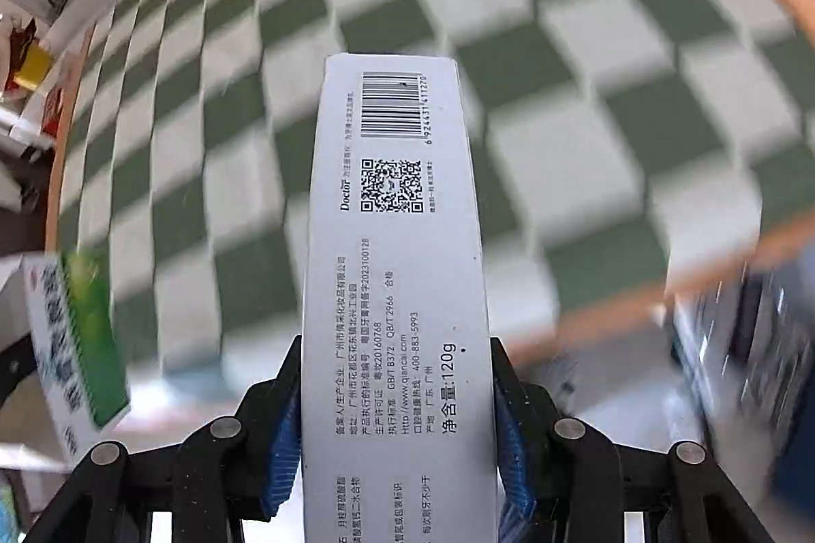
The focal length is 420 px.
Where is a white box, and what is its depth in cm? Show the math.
Location: (397, 384)
Edge pixels: (302, 361), (490, 356)
Size in pixels = sqrt((490 - 302)^2 + (361 - 356)^2) = 188 px
True size ≈ 4.5 cm
Distance from the camera = focal length * true size / size in pixels = 420 * 4.5 / 188 = 10.1 cm
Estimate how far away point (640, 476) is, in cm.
6.4
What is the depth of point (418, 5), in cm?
30.0
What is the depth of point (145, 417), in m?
0.303
